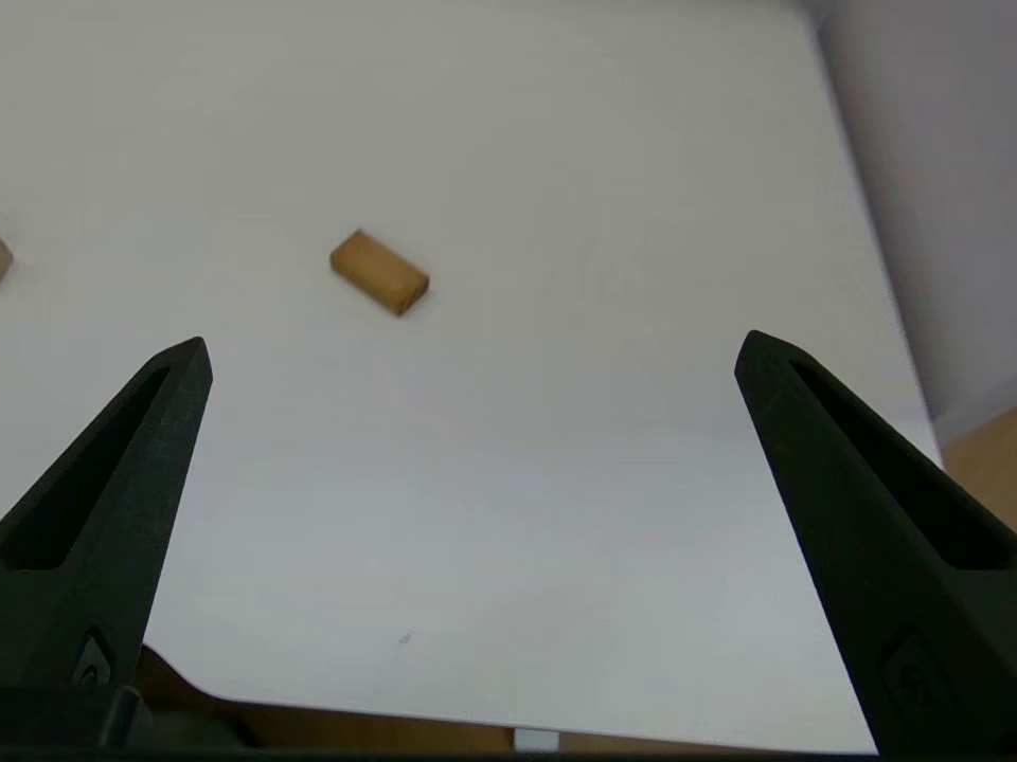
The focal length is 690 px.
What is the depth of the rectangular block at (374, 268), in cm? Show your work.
Real size ≈ 6.2 cm
Edge pixels: (341, 243), (417, 300)
Size in the image = sqrt((417 - 341)^2 + (300 - 243)^2) = 95 px
Distance from the camera = focal length * real size / size in the image = 690 * 6.2 / 95 = 45.0 cm
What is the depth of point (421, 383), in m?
0.41
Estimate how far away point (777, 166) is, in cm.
50.1
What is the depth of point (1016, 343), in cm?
36.7
